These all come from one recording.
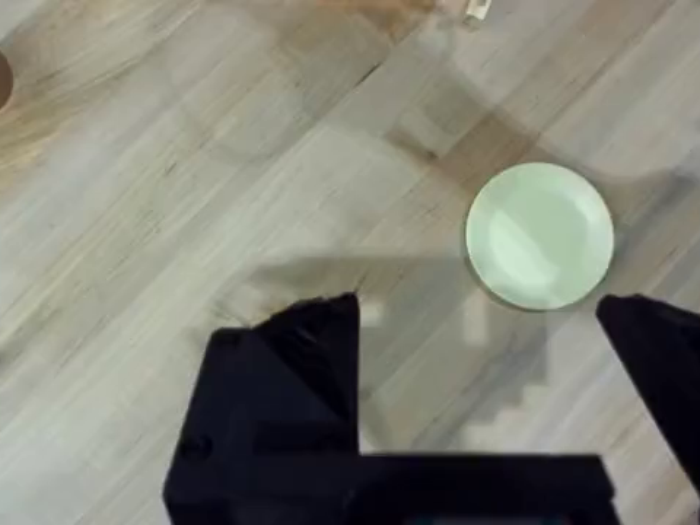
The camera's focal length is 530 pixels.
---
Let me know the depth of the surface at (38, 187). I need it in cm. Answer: 42 centimeters
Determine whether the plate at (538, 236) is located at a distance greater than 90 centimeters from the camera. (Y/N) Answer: N
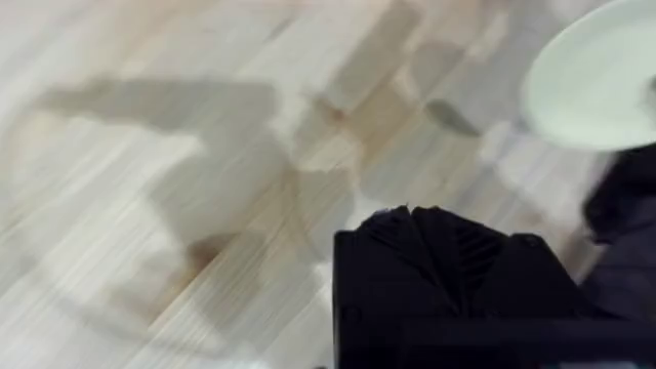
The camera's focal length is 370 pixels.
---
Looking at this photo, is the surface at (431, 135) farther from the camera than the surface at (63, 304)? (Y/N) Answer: Y
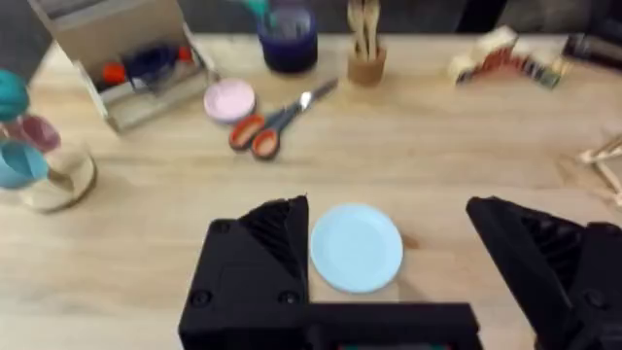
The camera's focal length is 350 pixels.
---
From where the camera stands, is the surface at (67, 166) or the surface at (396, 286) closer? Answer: the surface at (396, 286)
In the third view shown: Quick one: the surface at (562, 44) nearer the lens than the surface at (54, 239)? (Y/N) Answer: N
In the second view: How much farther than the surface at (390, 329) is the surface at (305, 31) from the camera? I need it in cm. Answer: 19 centimeters
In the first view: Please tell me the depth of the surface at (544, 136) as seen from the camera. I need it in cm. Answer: 43 centimeters
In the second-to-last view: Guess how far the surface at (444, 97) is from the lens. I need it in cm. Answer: 37 centimeters
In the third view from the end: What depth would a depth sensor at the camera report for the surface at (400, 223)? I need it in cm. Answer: 42 centimeters
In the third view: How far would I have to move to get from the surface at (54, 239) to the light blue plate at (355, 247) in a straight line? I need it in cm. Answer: 39 centimeters
